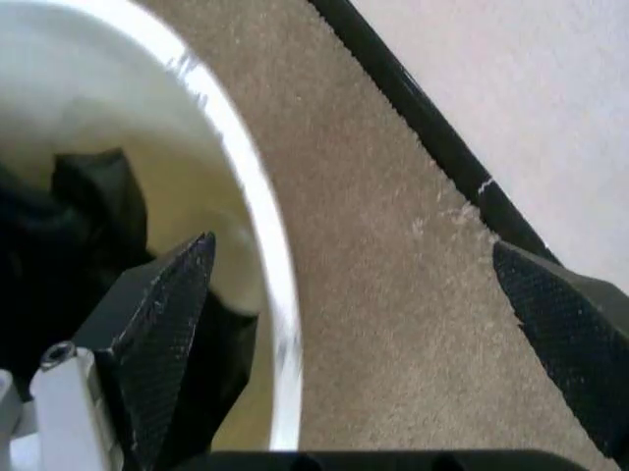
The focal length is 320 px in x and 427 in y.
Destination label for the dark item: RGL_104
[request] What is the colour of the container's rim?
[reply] The rim of the container is white.
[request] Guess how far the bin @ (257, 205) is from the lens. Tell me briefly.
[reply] 4.8 in from the camera.
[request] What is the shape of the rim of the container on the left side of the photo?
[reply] The rim of the container is curved and appears round.
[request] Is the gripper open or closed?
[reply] It is open.
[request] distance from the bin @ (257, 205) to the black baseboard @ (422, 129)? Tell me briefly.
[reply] Just about 12.5 in.
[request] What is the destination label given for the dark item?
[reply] The destination label given for the dark item is RGL_104.
